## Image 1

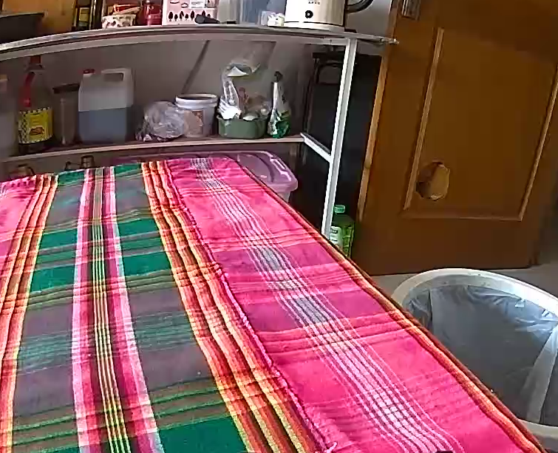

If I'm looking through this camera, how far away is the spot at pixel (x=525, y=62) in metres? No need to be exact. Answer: about 1.2 m
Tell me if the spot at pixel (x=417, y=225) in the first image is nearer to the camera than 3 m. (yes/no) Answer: yes
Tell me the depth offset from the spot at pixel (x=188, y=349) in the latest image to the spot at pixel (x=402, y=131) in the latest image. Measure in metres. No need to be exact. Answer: about 1.0 m
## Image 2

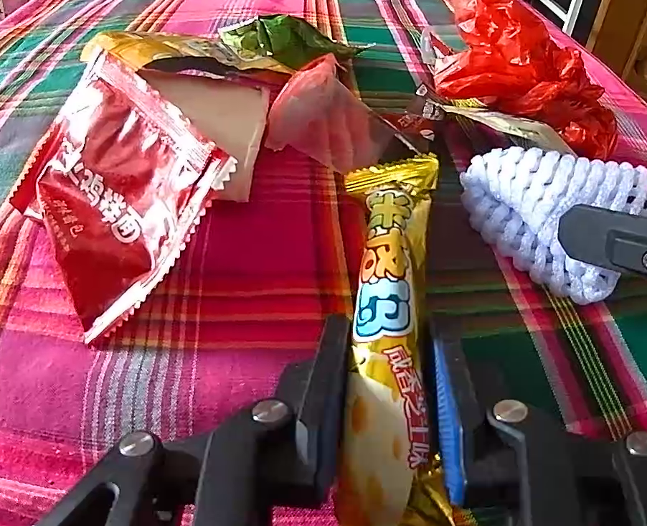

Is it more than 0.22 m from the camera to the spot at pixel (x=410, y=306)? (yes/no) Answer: no
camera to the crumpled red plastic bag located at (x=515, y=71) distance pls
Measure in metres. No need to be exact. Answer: about 0.2 m
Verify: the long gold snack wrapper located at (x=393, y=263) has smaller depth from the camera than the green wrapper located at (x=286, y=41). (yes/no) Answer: yes
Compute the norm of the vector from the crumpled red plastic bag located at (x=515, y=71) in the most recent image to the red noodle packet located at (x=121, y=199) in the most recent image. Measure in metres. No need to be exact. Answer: about 0.2 m
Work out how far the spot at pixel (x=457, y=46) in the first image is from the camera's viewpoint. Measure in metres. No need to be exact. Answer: about 1.2 m
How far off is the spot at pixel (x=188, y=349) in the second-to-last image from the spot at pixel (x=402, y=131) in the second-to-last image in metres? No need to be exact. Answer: about 1.1 m
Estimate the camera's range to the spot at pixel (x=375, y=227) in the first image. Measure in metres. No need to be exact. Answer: about 1.3 m
